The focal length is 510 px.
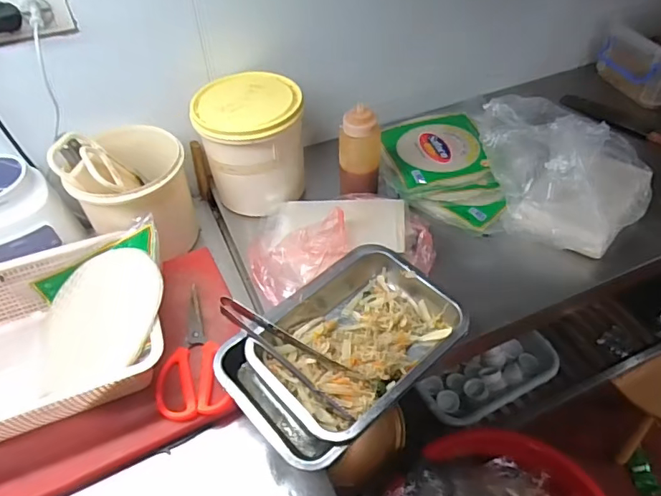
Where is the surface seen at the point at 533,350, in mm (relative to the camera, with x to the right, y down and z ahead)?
(479, 243, 1198)

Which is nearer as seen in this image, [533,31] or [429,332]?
[429,332]

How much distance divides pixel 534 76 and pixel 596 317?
64.2cm

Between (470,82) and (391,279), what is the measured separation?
0.702 meters

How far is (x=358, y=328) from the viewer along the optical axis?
0.697 metres

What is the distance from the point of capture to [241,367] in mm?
670

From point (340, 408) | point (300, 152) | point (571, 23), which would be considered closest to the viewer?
point (340, 408)

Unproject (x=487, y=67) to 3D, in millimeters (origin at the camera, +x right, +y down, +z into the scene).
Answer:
(378, -437, 1221)

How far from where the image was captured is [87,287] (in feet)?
2.419

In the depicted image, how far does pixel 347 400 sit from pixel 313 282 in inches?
7.16

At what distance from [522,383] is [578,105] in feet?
2.113

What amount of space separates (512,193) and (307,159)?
381 mm

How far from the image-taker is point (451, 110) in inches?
40.99

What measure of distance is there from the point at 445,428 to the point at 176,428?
0.645 m

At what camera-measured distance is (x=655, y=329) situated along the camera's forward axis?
1.319 meters

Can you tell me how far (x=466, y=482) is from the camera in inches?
36.13

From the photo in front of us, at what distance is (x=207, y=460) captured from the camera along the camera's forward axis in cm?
84.2

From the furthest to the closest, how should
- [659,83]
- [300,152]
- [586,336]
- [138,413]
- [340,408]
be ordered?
[586,336] > [659,83] > [300,152] > [138,413] > [340,408]

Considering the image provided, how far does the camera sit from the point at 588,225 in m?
0.763

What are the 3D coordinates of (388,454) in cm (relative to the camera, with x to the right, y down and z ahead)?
(11.8, 41.6, 102.2)

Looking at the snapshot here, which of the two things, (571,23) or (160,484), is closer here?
(160,484)

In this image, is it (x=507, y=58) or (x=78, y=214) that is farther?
(x=507, y=58)

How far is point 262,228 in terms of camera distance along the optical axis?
0.815 m
